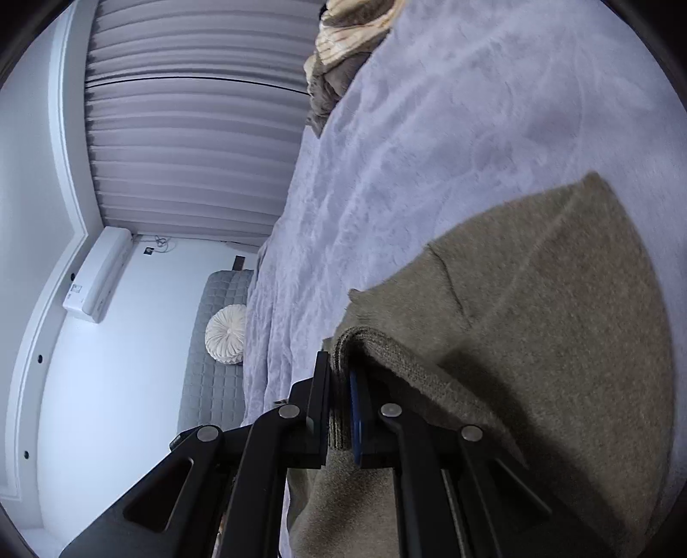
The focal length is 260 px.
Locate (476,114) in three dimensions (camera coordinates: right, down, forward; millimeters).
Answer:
(75, -96, 102)

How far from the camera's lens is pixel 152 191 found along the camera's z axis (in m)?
1.653

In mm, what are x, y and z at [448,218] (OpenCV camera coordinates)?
(63, -42, 134)

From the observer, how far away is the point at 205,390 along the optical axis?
1.319m

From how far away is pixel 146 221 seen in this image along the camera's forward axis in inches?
74.57

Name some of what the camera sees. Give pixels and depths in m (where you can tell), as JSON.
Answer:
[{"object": "air conditioner", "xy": [99, 275]}, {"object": "sweater", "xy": [537, 344]}, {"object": "bedspread", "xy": [429, 129], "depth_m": 0.140}, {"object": "round white cushion", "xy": [226, 334], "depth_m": 1.411}]

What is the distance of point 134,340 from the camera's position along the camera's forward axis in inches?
58.39

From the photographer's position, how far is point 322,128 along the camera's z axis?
0.547 metres

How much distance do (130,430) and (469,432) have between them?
1.893 meters

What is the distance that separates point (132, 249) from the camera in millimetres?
1916

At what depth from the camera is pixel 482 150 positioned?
106mm

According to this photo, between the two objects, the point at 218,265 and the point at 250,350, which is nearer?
the point at 250,350

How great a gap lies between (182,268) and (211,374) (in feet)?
3.530

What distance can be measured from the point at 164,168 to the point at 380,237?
2054mm

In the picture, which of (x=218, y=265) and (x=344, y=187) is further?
(x=218, y=265)

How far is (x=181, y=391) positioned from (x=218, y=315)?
1.887 ft

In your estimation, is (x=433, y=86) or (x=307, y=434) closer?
(x=307, y=434)

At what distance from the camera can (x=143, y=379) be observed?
1353 millimetres
